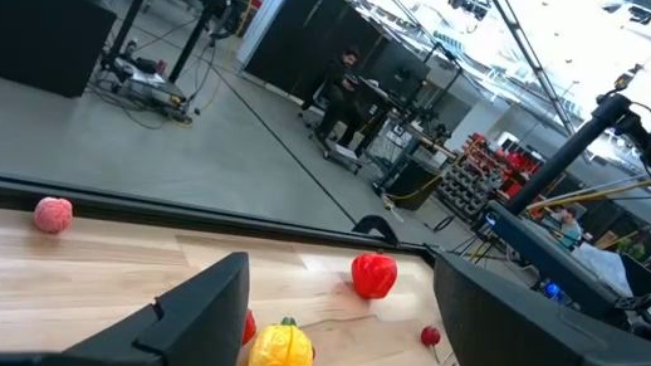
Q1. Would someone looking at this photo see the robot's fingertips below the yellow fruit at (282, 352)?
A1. no

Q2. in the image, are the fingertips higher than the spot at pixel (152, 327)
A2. yes

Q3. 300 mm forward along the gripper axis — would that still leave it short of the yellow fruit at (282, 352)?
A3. no

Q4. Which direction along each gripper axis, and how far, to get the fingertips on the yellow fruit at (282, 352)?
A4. left by 1.1 in, then down by 5.5 in, then forward by 5.2 in

